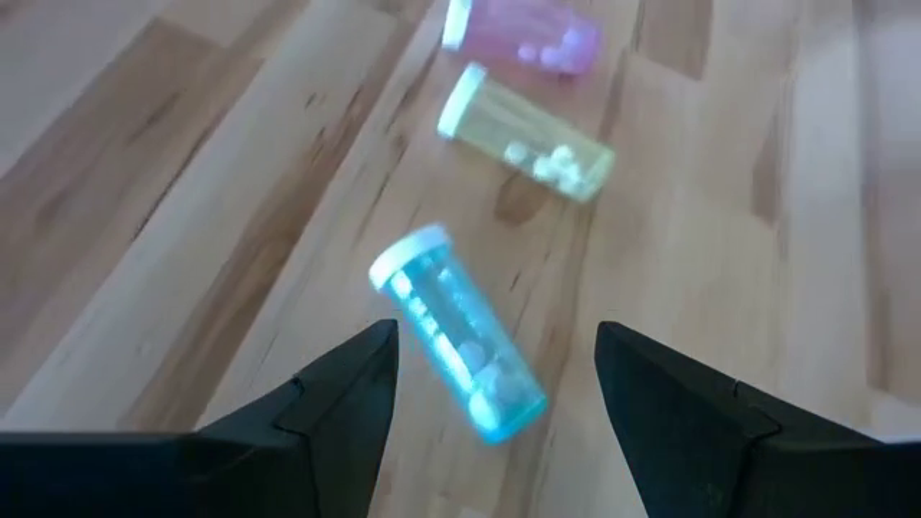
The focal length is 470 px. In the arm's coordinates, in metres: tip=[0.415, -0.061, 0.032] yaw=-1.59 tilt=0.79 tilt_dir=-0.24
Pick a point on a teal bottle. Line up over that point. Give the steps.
Teal bottle: pixel (461, 334)
Going straight down, the gripper lands at: (475, 369)
Error right in the image: about -0.005 m
Error up in the image: about 0.010 m
Image right, in the arm's axes = (cos(yaw), sin(yaw)) = (cos(-1.59), sin(-1.59)) = (-0.019, -1.000)
Image up, in the arm's axes = (-sin(yaw), cos(yaw)) = (1.000, -0.019)
Move = error right * image right + error up * image up = -0.005 * (-0.019, -1.000) + 0.010 * (1.000, -0.019) = (0.010, 0.005) m
New position = tip + move = (0.415, -0.061) + (0.010, 0.005) = (0.425, -0.056) m
Distance to move = sqrt(0.010^2 + 0.005^2) = 0.011 m
Already lined up (within 0.02 m)? 0.011 < 0.02, so yes
